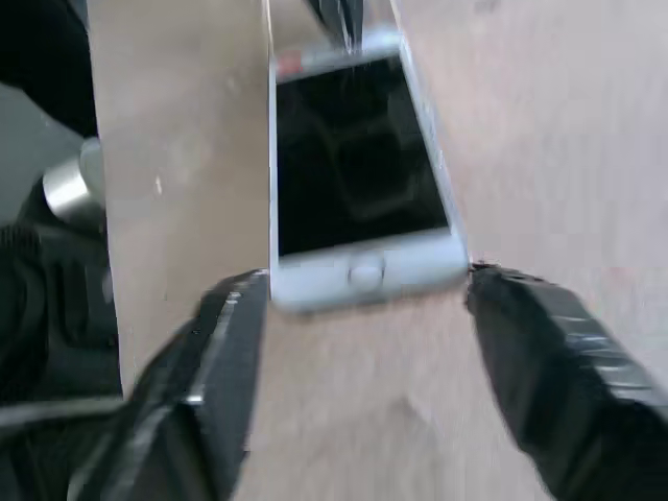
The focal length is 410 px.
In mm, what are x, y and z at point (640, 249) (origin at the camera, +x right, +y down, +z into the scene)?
(101, 0, 133)

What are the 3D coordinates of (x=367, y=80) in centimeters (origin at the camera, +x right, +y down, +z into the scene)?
(1.5, -6.7, 16.3)

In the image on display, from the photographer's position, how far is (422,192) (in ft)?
0.420

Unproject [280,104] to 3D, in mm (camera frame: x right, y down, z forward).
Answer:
(-20, -58, 166)

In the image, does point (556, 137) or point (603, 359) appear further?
point (556, 137)

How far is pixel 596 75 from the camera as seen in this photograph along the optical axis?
15.7 centimetres

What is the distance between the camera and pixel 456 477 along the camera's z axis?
0.122 m

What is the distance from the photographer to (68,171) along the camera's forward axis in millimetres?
373

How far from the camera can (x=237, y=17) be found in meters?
0.209

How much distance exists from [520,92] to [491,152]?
30mm

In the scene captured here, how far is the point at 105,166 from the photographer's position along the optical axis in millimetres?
200

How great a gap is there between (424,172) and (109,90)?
179 mm

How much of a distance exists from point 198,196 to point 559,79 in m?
0.154

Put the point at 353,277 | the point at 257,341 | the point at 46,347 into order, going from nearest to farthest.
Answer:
the point at 257,341
the point at 353,277
the point at 46,347

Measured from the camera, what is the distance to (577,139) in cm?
15.0

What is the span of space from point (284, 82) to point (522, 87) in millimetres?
96

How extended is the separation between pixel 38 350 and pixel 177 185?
0.175 metres

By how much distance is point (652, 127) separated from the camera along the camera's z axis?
0.146 metres

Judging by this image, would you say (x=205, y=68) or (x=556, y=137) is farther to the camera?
(x=205, y=68)

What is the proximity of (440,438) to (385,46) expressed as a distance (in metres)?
0.151

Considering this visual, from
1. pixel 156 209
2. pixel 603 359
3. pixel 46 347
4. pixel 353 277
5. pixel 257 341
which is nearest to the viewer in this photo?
pixel 603 359

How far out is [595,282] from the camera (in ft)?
0.434

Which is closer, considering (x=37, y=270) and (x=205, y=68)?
(x=205, y=68)
